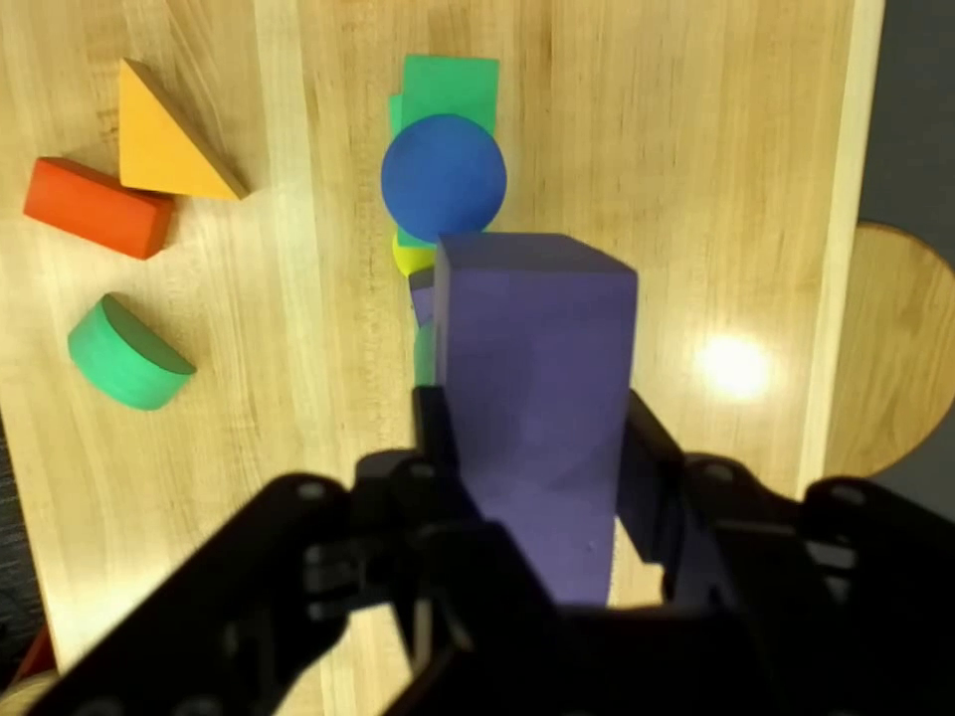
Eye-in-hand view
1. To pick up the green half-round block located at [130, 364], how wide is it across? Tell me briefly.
About 2 inches, judging by the image.
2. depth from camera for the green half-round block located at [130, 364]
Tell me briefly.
18 inches, roughly.
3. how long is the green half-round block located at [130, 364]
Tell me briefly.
About 3 inches, I think.
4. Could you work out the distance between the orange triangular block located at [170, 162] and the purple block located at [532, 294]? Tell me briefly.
~14 inches
